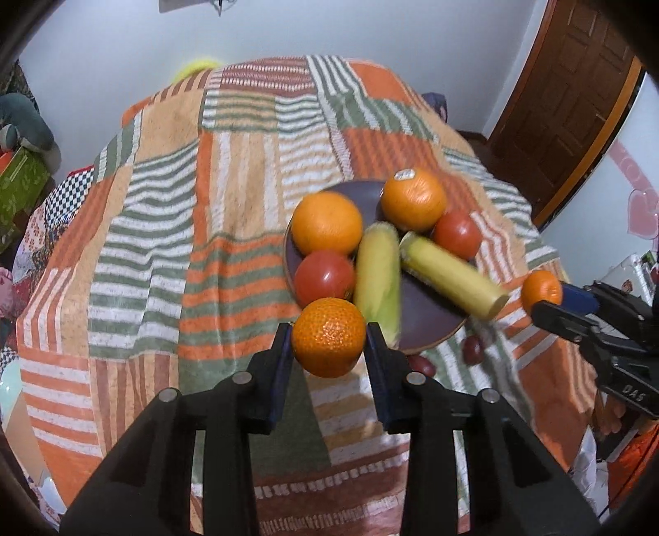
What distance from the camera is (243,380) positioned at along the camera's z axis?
0.07 metres

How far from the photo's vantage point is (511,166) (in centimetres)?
154.5

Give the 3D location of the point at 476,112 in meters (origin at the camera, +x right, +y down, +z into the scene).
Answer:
(1.153, -1.212, 1.489)

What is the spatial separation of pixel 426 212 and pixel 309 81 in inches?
14.69

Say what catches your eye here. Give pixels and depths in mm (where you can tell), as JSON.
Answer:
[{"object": "wooden door", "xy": [569, 103]}, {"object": "dark plate", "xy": [428, 330], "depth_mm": 198}, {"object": "small mandarin", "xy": [328, 336], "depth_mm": 100}, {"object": "striped patchwork cloth", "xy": [165, 248], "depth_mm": 231}]

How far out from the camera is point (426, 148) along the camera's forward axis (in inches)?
14.72

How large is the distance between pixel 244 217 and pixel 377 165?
193 mm

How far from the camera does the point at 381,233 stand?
214 millimetres

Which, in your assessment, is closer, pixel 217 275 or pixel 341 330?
pixel 341 330

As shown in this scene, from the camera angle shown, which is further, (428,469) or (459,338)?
(459,338)

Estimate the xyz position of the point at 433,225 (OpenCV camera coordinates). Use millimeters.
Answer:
(102, -40, 236)

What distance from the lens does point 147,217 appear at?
0.24m

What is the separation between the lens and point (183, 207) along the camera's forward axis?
0.26m

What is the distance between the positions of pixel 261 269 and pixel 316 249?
53 mm

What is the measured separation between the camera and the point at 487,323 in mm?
209

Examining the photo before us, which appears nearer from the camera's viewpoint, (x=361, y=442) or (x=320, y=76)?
(x=361, y=442)

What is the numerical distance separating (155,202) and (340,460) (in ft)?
1.10

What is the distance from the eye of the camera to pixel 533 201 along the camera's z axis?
4.741 ft
